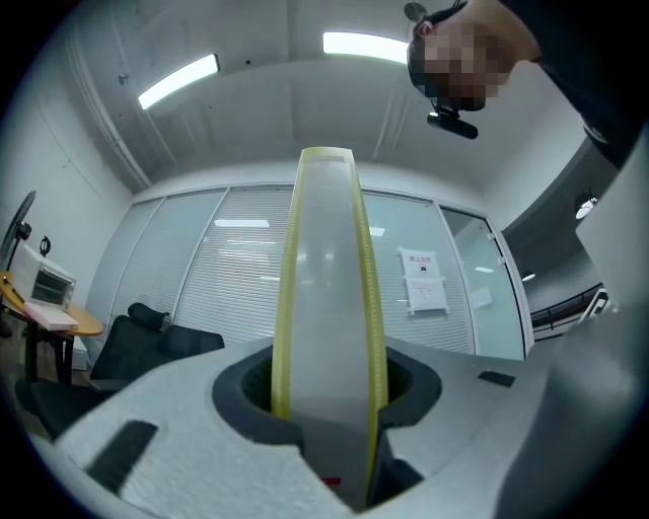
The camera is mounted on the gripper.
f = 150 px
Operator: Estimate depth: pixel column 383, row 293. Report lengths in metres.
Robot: about 0.959 metres
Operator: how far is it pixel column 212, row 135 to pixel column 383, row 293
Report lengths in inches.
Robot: about 122.8 inches
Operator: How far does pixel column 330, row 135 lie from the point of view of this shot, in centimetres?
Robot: about 182.0 centimetres
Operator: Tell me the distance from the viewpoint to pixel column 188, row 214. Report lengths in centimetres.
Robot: about 121.6 centimetres
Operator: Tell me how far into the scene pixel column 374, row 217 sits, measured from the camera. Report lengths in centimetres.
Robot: about 126.6 centimetres
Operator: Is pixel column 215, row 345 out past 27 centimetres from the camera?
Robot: yes
